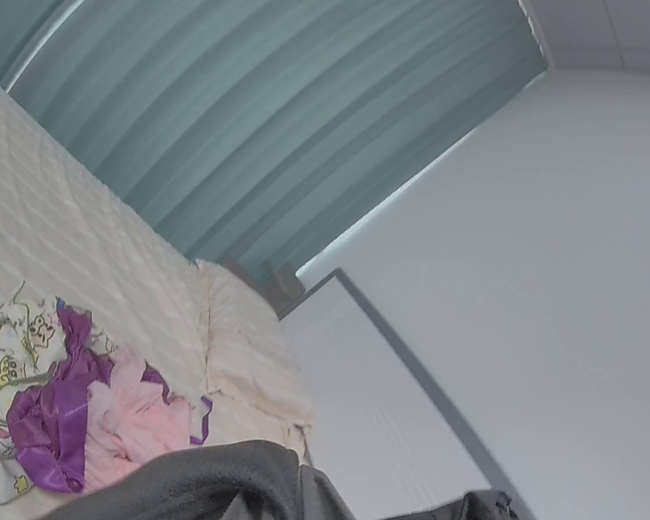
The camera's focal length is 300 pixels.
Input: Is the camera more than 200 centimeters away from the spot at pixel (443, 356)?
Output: no
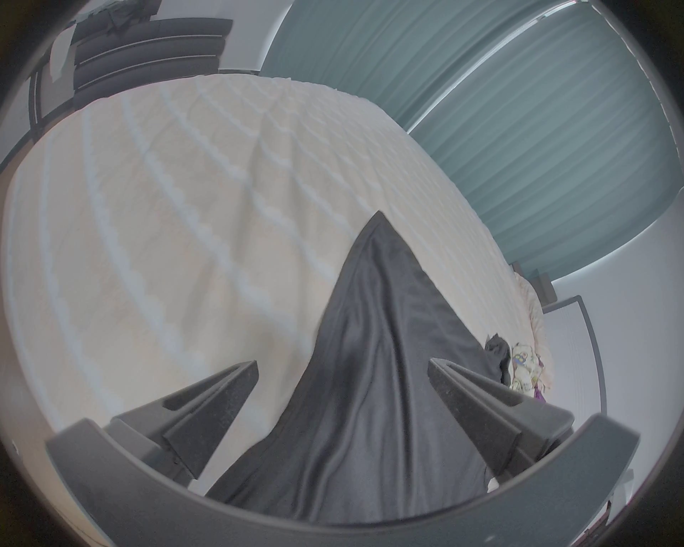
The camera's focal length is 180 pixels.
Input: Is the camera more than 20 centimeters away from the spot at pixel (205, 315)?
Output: no
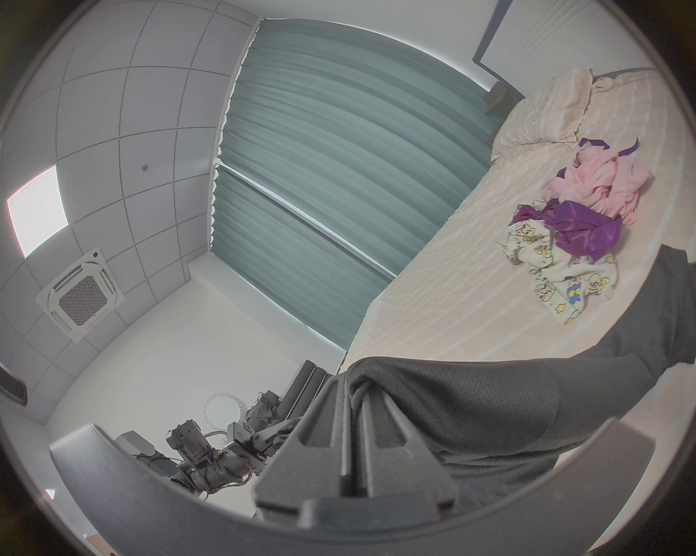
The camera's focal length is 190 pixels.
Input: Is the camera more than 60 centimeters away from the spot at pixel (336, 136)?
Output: yes
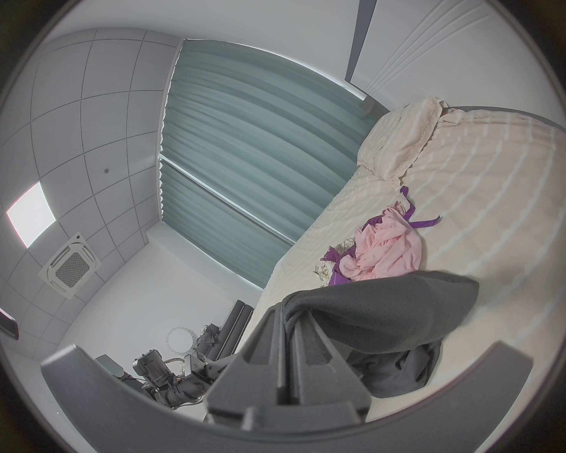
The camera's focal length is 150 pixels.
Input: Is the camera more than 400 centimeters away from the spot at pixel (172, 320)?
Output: no
